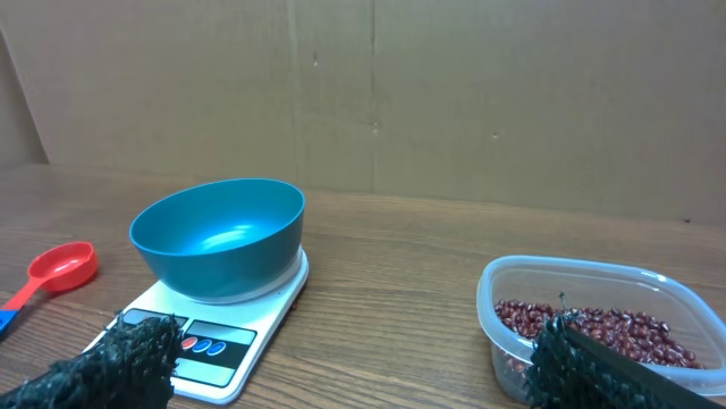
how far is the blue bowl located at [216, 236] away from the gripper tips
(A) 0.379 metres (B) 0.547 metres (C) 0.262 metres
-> A
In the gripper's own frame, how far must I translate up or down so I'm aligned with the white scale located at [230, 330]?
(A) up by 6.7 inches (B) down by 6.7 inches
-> B
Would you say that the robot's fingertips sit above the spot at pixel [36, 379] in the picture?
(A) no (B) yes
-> B
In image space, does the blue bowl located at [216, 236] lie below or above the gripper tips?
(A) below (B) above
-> B
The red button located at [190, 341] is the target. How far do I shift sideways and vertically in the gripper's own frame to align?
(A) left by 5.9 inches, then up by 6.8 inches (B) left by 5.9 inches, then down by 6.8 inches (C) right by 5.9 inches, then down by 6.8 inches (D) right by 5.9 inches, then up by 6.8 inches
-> B
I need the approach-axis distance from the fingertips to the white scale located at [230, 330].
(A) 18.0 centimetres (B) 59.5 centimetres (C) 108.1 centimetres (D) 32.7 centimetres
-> A
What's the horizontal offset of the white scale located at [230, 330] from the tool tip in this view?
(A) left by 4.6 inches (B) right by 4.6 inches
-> A
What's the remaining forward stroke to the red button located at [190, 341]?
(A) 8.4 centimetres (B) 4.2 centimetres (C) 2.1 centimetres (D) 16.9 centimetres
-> D
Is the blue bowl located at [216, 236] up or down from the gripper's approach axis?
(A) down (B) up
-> A
